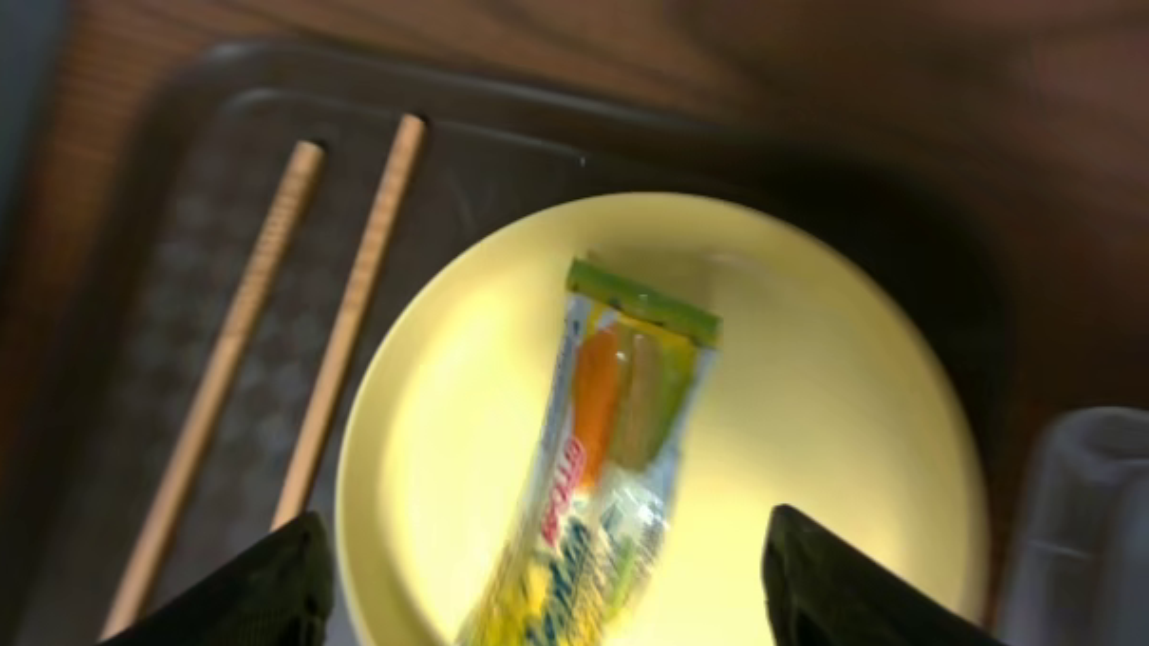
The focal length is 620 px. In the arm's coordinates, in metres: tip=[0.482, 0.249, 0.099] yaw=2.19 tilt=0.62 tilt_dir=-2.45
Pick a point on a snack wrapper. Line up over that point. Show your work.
Snack wrapper: at (640, 339)
Spot straight below the gripper: (552, 512)
Error right in the picture ≈ 0.027 m
Error up in the picture ≈ 0.052 m
Picture right, in the arm's axes = (cos(yaw), sin(yaw)) = (cos(2.19), sin(2.19)) = (-0.580, 0.814)
Picture up, in the arm's axes = (-sin(yaw), cos(yaw)) = (-0.814, -0.580)
Move = error right · picture right + error up · picture up = 0.027 · (-0.580, 0.814) + 0.052 · (-0.814, -0.580) = (-0.058, -0.008) m
Target = tip + move = (0.482, 0.249) + (-0.058, -0.008) = (0.424, 0.241) m
Length of the move = √((-0.058)² + (-0.008)²) = 0.059 m
Lined up before the move (within 0.02 m)? 0.059 ≥ 0.02, so no
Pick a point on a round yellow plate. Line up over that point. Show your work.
Round yellow plate: at (827, 434)
Spot straight below the gripper: (552, 512)
Error right in the picture ≈ 0.085 m
Error up in the picture ≈ 0.023 m
Picture right, in the arm's axes = (cos(yaw), sin(yaw)) = (cos(2.19), sin(2.19)) = (-0.580, 0.814)
Picture up, in the arm's axes = (-sin(yaw), cos(yaw)) = (-0.814, -0.580)
Move = error right · picture right + error up · picture up = 0.085 · (-0.580, 0.814) + 0.023 · (-0.814, -0.580) = (-0.068, 0.056) m
Target = tip + move = (0.482, 0.249) + (-0.068, 0.056) = (0.414, 0.305) m
Length of the move = √((-0.068)² + 0.056²) = 0.088 m
Lined up before the move (within 0.02 m)? 0.088 ≥ 0.02, so no
